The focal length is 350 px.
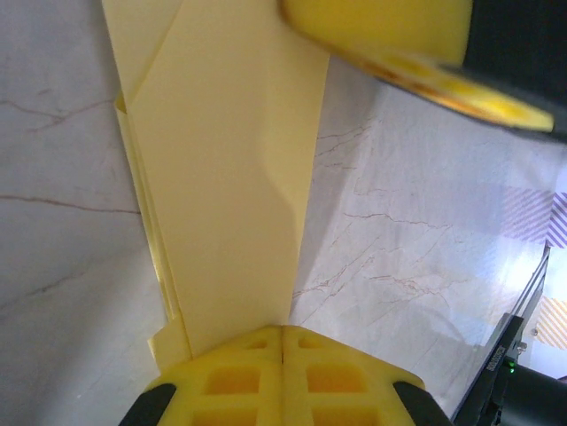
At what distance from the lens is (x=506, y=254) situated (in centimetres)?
30.7

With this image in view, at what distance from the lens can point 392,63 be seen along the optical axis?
69 mm

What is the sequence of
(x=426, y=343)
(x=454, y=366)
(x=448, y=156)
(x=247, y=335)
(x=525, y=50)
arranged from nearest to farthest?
(x=525, y=50) < (x=247, y=335) < (x=448, y=156) < (x=426, y=343) < (x=454, y=366)

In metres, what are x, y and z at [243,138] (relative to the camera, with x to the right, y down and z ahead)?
(-0.007, -0.016, 0.074)

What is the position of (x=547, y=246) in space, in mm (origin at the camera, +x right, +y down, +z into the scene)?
(428, 51, 546)

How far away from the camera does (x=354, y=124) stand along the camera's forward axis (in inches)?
4.12

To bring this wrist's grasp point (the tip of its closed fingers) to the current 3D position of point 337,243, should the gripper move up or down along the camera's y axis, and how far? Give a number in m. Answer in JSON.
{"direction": "up", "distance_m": 0.026}

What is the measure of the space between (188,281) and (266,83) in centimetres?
4.5

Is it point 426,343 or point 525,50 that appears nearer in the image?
point 525,50

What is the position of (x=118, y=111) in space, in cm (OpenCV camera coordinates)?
(-2.6, -1.7, 5.6)

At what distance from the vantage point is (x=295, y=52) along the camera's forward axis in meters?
0.079

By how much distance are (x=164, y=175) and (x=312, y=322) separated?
6.8cm

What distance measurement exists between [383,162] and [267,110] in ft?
0.193

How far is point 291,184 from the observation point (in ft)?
0.286

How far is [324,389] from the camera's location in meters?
0.072

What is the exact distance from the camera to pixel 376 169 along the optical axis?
11.8cm

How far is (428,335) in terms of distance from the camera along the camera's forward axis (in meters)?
0.190

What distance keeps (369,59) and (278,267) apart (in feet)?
0.173

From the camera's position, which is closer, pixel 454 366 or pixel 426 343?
pixel 426 343

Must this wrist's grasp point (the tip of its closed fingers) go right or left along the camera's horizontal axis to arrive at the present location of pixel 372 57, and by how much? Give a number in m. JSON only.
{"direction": "right", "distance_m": 0.018}

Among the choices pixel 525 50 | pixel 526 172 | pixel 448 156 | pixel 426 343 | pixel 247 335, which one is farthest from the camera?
pixel 526 172

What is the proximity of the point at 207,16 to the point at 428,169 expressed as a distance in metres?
0.118

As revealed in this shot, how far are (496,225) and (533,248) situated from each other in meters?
0.222

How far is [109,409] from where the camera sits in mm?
64

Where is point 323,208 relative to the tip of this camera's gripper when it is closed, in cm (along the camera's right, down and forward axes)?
(1.2, -3.7, 0.8)

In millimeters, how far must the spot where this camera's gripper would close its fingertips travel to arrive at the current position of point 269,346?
16
